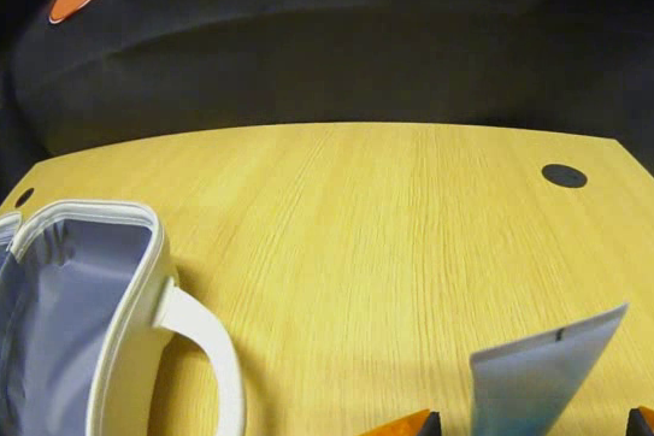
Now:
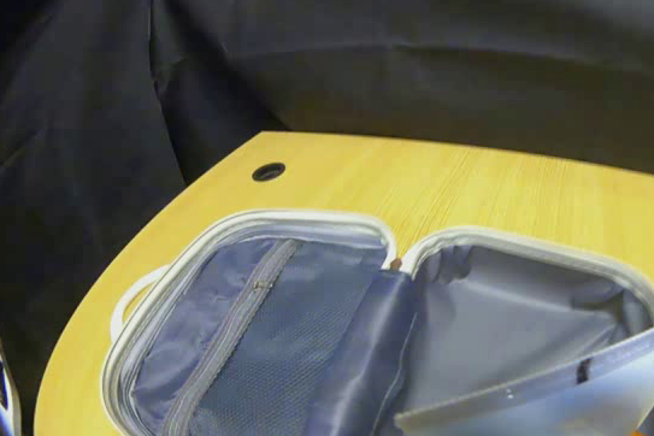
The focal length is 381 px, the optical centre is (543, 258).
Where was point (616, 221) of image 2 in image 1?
[260, 176]
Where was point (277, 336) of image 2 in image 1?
out of view
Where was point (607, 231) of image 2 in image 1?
[242, 189]
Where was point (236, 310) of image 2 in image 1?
out of view
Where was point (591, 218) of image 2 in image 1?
[234, 178]
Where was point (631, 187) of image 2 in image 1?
[306, 138]
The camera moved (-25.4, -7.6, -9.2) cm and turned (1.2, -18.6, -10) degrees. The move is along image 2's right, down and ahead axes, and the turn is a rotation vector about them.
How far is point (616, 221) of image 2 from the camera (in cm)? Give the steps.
Match in image 1: (260, 176)
Lens distortion: too large to triangulate
Estimated depth ~ 48.0 cm
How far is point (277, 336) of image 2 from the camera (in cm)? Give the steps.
Match in image 1: out of view, so can't triangulate
Estimated depth ~ 22.9 cm
